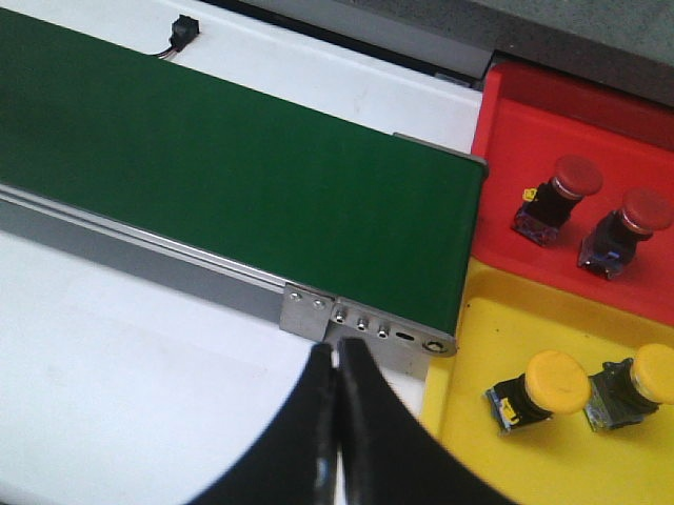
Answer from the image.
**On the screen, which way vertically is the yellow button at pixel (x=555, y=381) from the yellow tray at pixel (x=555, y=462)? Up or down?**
up

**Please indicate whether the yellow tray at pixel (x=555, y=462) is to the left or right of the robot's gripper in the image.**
right

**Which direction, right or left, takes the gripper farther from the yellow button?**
left

